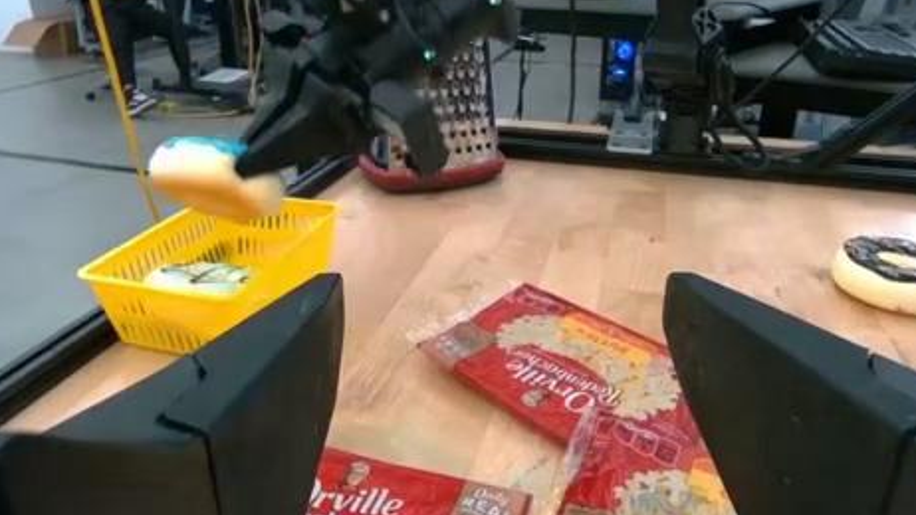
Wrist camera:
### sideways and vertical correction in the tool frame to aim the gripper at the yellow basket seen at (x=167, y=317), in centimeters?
left 17.7; down 15.3

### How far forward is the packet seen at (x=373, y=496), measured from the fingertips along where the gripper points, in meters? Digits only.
0.123

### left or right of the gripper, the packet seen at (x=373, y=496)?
left

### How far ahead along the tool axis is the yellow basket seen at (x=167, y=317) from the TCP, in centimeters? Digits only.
23.7

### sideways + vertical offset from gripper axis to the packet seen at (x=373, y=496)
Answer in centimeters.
left 4.2; down 17.2

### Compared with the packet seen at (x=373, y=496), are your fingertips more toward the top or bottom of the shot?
top

